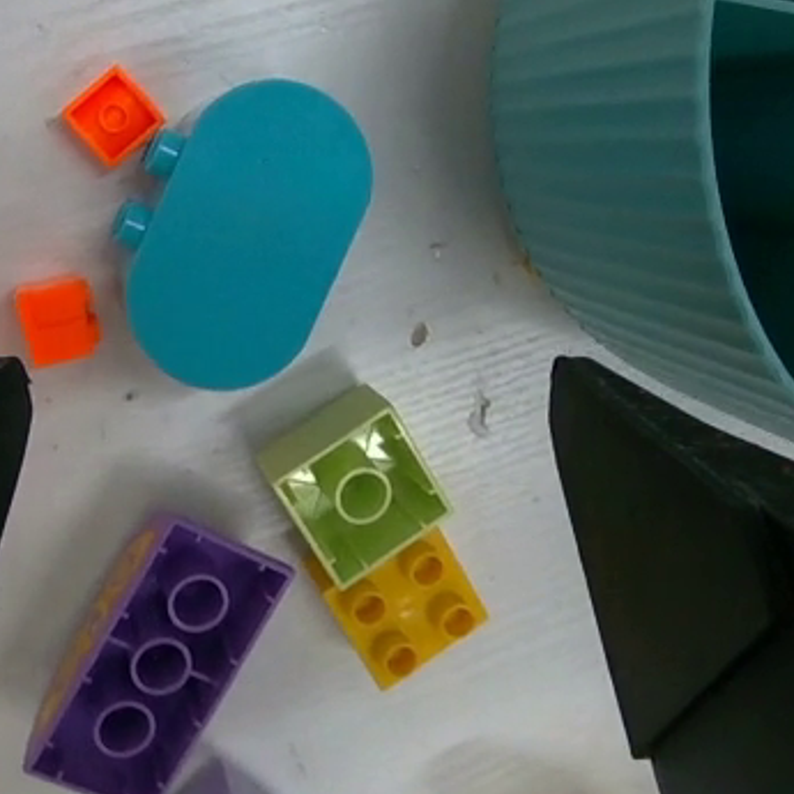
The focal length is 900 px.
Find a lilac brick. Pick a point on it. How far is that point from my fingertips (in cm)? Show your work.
Where the fingertips would meet: at (281, 378), depth ≈ 14.9 cm
Lilac brick: at (185, 601), depth ≈ 19.8 cm
Forward = object depth - fingertip depth = 19.8 - 14.9 = 4.9 cm
Right of the fingertips ≈ -2.3 cm
Down from the fingertips ≈ 5.5 cm
Total distance = √(forward² + right² + down²) = √(4.9² + (-2.3)² + 5.5²) = 7.7 cm
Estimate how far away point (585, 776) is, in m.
0.254
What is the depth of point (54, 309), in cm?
18.5
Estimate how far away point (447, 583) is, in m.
0.212
